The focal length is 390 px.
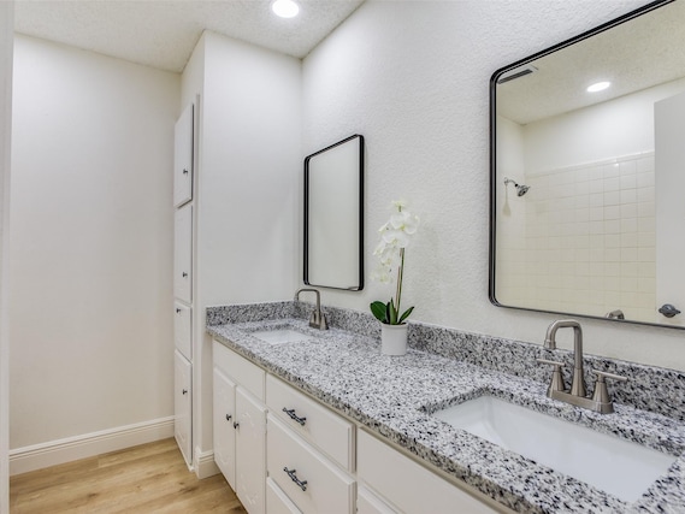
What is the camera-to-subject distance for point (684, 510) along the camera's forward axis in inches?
23.0

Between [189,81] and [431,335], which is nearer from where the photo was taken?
[431,335]

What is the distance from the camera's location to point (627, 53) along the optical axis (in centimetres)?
101

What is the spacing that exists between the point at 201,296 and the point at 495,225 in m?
1.53

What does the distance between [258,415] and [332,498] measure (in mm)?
557

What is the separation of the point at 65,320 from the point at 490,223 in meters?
2.41

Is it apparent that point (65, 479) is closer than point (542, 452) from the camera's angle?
No

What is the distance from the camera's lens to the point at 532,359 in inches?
45.8

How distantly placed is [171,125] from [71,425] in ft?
6.41

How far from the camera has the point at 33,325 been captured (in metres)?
2.25

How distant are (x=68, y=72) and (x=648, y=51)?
2.80 meters

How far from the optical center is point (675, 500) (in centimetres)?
61

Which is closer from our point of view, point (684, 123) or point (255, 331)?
point (684, 123)

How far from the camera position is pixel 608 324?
1.03 m

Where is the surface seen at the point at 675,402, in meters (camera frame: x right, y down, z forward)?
(0.76, 0.33, 0.88)

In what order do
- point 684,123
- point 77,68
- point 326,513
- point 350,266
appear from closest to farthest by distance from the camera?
point 684,123 < point 326,513 < point 350,266 < point 77,68

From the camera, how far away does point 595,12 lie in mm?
1070

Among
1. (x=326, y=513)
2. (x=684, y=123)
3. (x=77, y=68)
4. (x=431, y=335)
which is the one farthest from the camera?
(x=77, y=68)

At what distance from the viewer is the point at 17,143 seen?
2212 millimetres

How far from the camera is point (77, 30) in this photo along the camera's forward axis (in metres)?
2.16

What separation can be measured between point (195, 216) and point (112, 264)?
76 cm

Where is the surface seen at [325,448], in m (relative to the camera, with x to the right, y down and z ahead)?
(-0.05, 0.54, 1.11)

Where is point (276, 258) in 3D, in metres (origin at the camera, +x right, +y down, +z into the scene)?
(-0.39, 0.01, 2.34)
